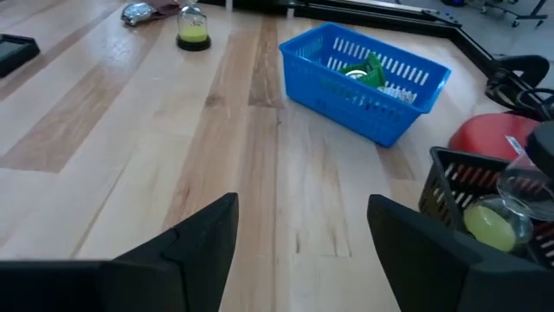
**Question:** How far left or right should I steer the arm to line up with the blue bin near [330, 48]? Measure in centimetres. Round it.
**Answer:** right 6 centimetres

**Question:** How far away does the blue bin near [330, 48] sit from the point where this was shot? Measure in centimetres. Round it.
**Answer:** about 35 centimetres

